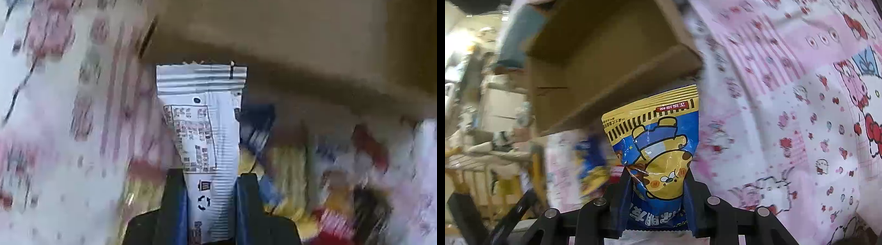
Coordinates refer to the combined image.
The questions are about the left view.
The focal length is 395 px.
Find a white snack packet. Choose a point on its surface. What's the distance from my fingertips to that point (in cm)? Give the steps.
Where the fingertips would meet: at (209, 187), depth ~ 13.1 cm
White snack packet: at (203, 134), depth ~ 11.9 cm
Ahead = object depth - fingertip depth = 11.9 - 13.1 = -1.2 cm
Right of the fingertips ~ -0.2 cm
Down from the fingertips ~ -2.0 cm
Straight-line distance = sqrt(ahead**2 + right**2 + down**2) = sqrt((-1.2)**2 + (-0.2)**2 + (-2.0)**2) = 2.3 cm
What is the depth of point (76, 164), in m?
0.23
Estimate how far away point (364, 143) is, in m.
0.32
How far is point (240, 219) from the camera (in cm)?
9.8
